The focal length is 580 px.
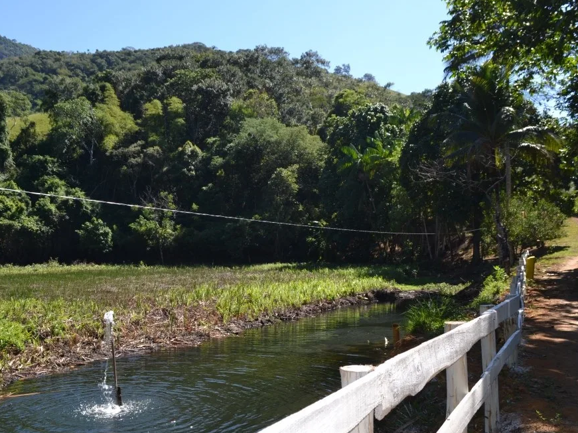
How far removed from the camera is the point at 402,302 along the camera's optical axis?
2471 cm

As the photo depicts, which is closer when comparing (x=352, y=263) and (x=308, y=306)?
(x=308, y=306)

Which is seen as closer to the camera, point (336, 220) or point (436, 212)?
point (436, 212)

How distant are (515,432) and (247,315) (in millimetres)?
14062

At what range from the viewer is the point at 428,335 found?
12042 mm

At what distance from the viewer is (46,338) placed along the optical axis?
43.4 feet

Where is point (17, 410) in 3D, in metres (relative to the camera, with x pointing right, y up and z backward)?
(-4.43, -3.18, -9.18)

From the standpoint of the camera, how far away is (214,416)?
892 cm

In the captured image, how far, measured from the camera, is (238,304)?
19.2m

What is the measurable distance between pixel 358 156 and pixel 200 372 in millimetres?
27962

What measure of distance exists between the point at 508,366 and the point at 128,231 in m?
43.8

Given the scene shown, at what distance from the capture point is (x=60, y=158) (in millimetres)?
52566

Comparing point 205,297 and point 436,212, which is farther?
point 436,212

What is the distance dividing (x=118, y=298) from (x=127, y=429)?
10.7 metres

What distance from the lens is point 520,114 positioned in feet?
88.0

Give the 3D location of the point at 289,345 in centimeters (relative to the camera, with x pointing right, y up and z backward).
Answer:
(-1, -336, -1498)

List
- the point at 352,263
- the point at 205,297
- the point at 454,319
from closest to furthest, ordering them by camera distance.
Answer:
the point at 454,319 < the point at 205,297 < the point at 352,263

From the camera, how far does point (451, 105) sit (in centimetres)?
3055

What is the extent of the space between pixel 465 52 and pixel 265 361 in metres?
10.0

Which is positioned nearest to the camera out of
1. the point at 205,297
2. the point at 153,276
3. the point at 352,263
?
the point at 205,297

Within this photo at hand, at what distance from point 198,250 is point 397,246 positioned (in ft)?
54.5

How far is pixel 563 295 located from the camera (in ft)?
48.4

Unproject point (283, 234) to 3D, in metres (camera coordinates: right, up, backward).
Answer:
(-0.48, -1.40, -44.98)
